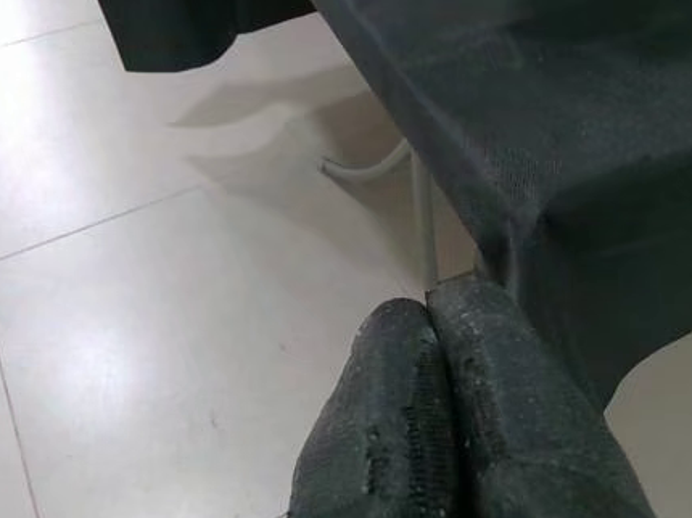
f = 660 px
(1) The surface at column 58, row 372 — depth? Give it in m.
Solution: 0.920
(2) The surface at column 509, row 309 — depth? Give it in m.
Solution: 0.083
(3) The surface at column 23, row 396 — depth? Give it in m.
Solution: 0.903
